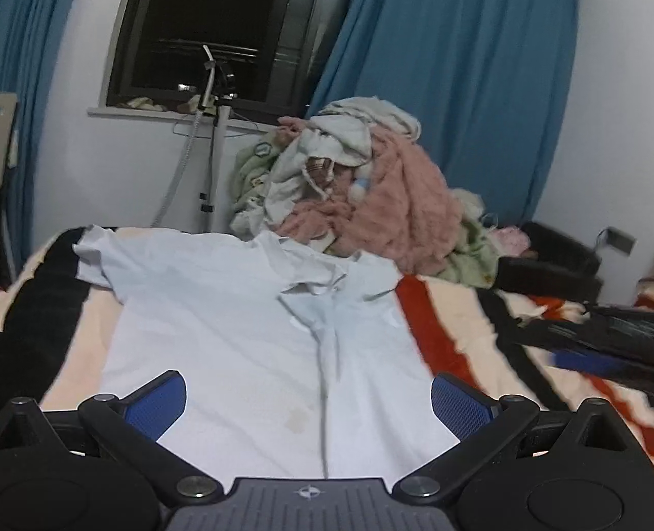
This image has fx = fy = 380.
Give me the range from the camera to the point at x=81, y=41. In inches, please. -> 50.5
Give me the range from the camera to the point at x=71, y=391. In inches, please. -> 11.5
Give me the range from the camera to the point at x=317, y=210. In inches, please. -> 52.3
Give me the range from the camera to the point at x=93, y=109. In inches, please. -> 55.9
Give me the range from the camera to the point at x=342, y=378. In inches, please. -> 17.1
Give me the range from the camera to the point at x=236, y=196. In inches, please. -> 61.6
